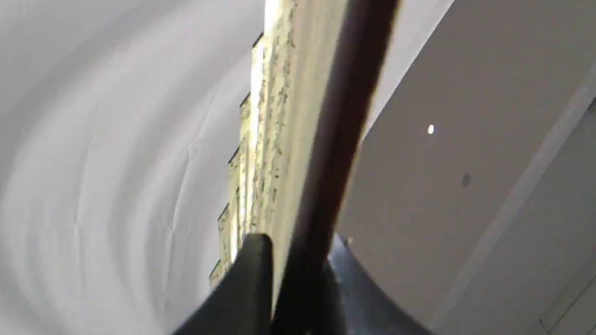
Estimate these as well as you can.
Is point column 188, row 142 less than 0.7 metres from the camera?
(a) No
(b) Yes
a
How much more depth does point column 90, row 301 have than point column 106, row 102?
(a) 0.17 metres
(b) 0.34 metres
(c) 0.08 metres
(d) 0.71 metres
b
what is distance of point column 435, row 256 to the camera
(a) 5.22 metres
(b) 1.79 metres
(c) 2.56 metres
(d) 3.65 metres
d
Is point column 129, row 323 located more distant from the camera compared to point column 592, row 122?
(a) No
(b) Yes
a
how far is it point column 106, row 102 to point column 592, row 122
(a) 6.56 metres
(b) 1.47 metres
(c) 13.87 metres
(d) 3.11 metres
d
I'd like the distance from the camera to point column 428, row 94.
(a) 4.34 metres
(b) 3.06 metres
b
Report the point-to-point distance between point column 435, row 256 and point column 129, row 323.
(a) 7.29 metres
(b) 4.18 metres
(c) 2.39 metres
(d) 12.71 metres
c
